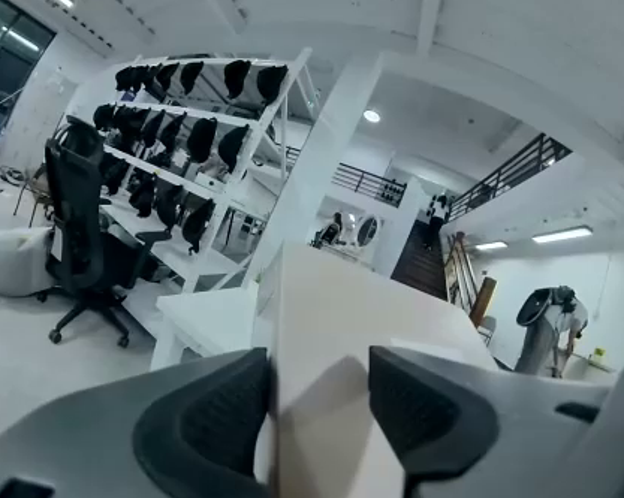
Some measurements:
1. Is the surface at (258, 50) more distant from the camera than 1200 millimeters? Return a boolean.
true
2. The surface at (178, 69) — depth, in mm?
1316 millimeters
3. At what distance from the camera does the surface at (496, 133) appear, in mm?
4946 millimeters
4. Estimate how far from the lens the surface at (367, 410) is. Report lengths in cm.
9.1 centimeters
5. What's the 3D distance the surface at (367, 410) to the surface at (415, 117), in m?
7.661 meters
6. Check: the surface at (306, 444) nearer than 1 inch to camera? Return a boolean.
false
